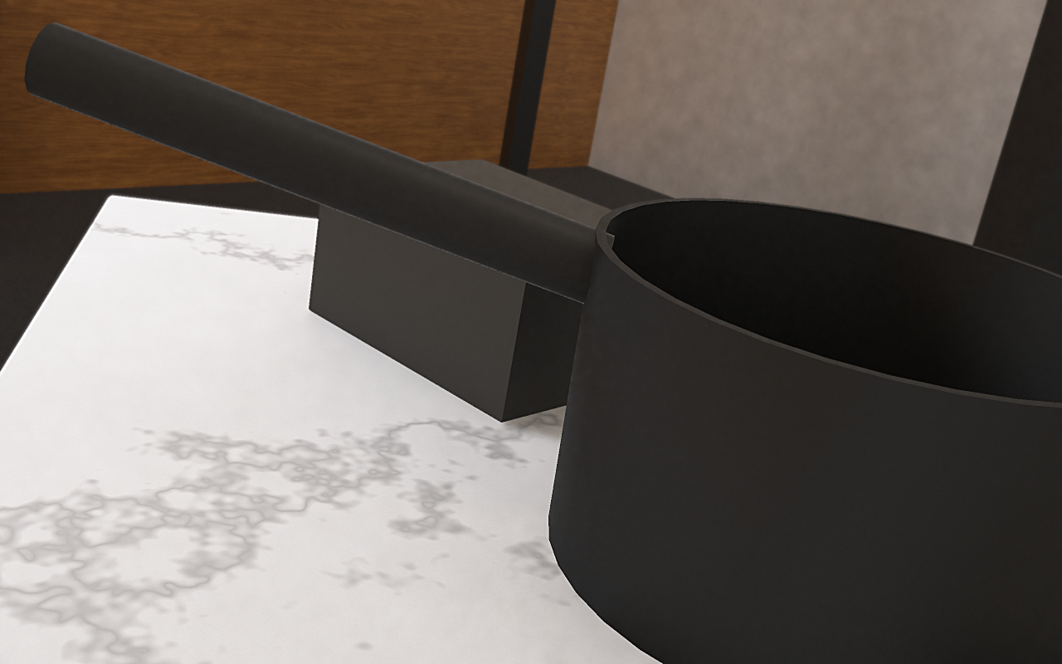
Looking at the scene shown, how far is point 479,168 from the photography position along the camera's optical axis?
53.6 cm

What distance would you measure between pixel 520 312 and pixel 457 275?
34 millimetres

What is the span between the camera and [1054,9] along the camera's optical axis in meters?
2.269

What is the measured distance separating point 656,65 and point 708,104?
0.791 ft

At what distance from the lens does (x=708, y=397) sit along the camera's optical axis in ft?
0.951

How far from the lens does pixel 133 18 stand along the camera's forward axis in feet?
9.042

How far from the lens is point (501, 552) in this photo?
0.355 m

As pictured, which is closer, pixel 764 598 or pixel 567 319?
pixel 764 598

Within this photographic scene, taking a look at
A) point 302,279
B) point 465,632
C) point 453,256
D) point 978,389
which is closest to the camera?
point 465,632

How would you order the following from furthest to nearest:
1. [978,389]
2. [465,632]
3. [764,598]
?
[978,389], [465,632], [764,598]

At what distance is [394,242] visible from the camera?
0.468 meters

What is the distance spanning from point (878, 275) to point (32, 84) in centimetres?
28.3

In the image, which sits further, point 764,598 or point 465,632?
point 465,632

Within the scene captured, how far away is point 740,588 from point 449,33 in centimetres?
326.4

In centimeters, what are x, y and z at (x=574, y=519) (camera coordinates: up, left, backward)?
(-5.3, -1.2, -34.2)

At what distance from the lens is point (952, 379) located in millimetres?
420

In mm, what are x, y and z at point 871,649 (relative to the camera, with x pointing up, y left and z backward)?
(-77, -83, -291)

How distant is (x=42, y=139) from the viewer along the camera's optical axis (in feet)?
8.889

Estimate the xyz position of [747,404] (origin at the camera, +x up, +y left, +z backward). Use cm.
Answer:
(-1.7, -5.1, -28.3)

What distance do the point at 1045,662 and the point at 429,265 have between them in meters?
0.252

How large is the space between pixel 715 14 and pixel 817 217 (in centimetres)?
333.0

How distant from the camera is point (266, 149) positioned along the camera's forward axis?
33.7cm
